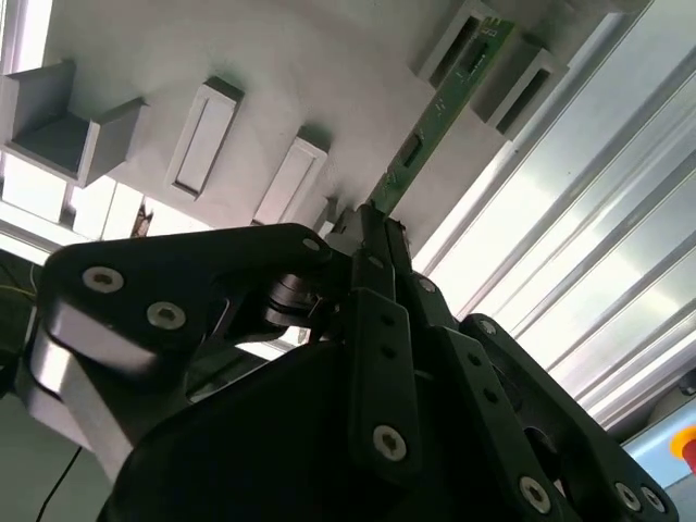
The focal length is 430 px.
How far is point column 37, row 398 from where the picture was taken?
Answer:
Estimated at 3.2 in.
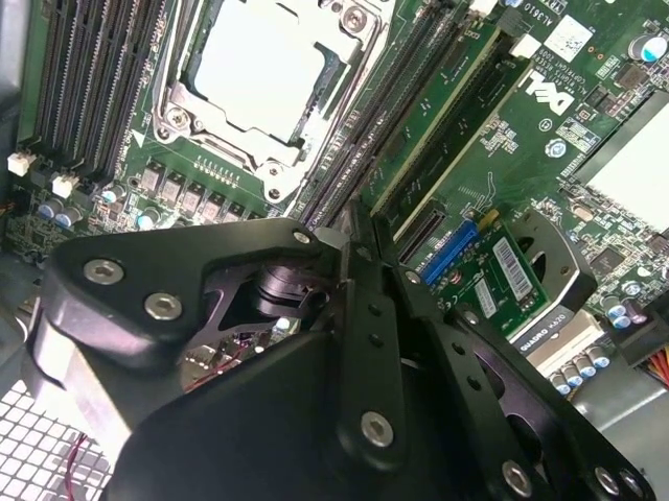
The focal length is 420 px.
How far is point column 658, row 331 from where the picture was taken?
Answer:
Estimated at 7.8 in.
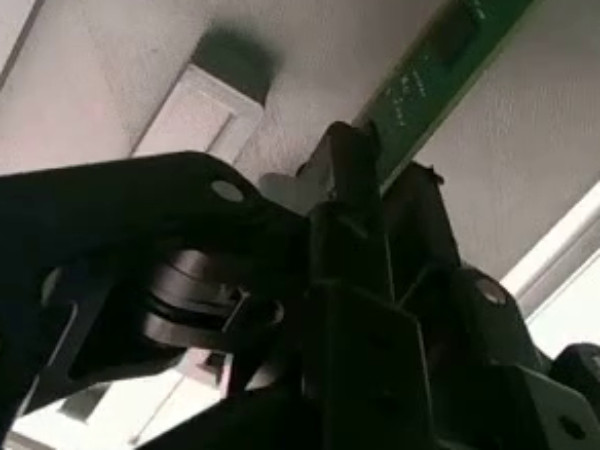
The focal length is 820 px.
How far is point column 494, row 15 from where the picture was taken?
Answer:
Estimated at 5.6 in.
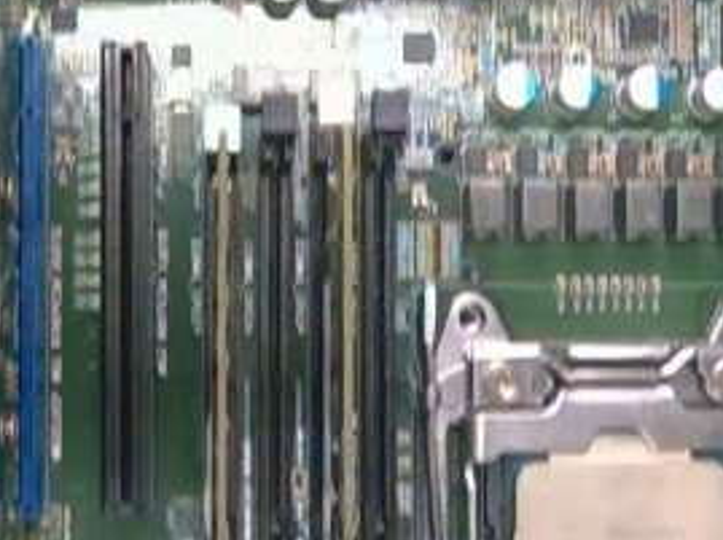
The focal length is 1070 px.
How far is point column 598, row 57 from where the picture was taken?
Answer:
Estimated at 8.6 in.
